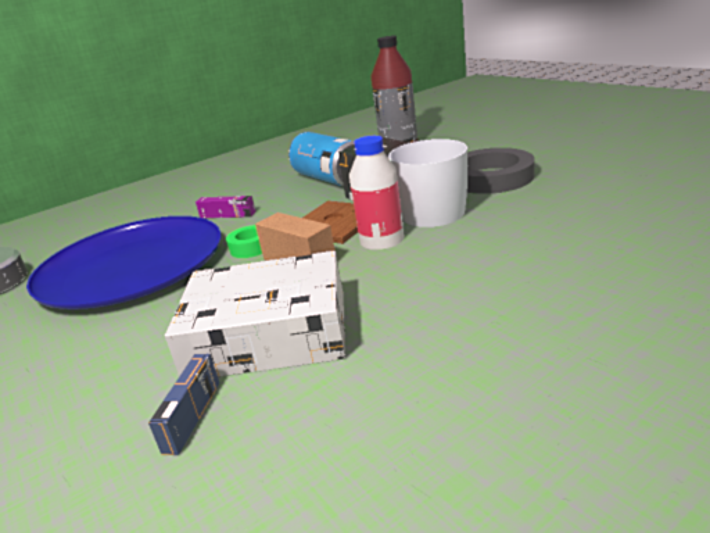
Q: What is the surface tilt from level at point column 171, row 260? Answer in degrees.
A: 0 degrees
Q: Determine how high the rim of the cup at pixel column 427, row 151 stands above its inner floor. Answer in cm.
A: 8 cm
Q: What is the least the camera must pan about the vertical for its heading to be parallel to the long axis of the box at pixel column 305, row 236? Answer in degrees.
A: 44 degrees
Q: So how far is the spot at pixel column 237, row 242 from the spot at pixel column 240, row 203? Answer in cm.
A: 13 cm
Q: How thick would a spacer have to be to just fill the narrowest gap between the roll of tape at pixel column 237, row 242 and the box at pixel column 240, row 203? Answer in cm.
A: 8 cm
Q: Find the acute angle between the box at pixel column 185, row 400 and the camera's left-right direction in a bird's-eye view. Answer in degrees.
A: 80 degrees
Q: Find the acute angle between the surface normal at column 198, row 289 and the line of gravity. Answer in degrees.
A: 0 degrees
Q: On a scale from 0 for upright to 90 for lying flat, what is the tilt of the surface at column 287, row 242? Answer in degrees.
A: 0 degrees
